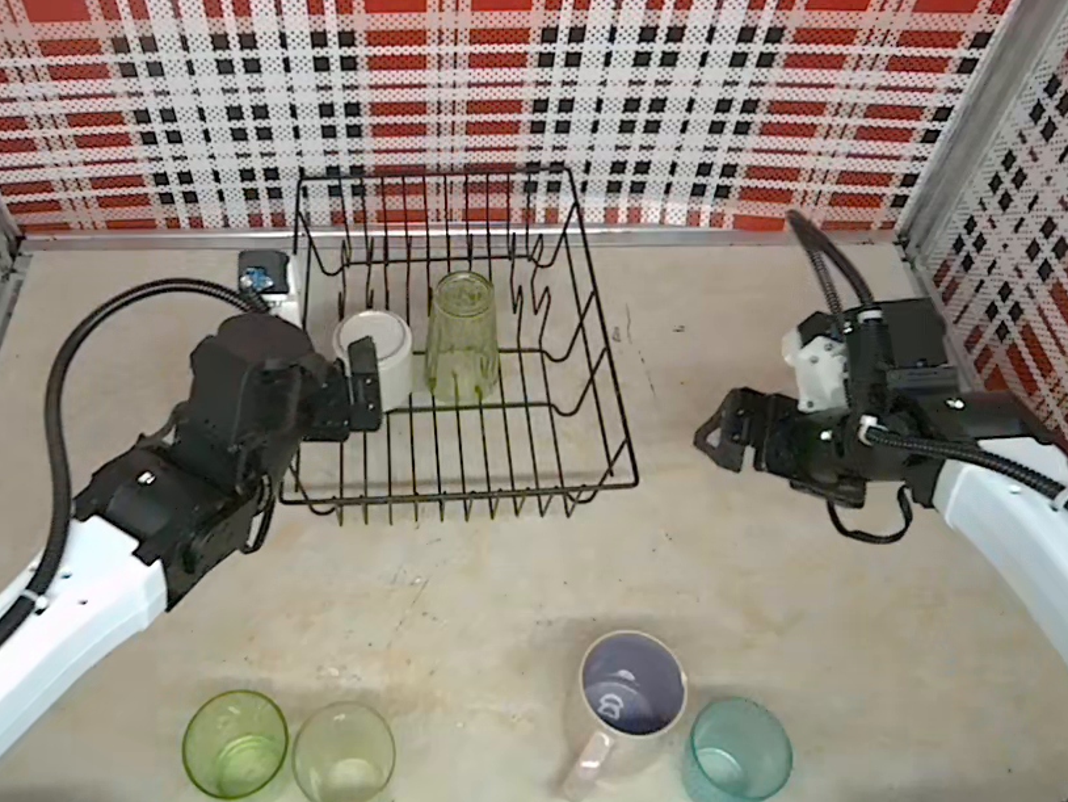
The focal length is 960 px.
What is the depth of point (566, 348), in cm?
109.1
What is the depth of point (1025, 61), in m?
1.02
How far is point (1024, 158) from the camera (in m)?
1.07
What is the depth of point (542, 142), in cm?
119.9
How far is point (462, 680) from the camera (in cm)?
88.6
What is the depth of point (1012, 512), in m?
0.54
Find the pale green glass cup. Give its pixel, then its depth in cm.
(344, 739), 73.9 cm
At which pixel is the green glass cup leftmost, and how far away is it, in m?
(236, 744), 0.831 m
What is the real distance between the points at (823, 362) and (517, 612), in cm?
36.5
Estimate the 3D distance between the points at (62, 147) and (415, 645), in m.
0.73
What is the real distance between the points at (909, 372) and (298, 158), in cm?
77.4
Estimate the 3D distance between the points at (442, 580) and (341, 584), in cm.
9.9
